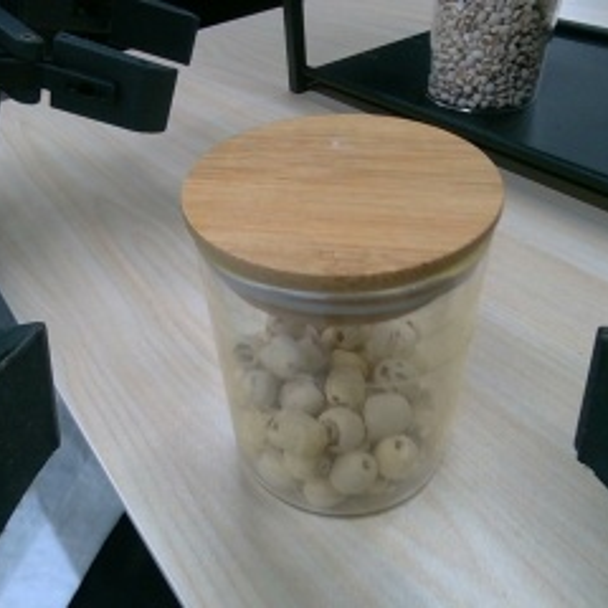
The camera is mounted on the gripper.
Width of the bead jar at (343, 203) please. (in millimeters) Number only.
66
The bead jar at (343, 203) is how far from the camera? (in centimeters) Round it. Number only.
12
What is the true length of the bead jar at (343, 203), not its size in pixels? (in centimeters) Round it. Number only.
11
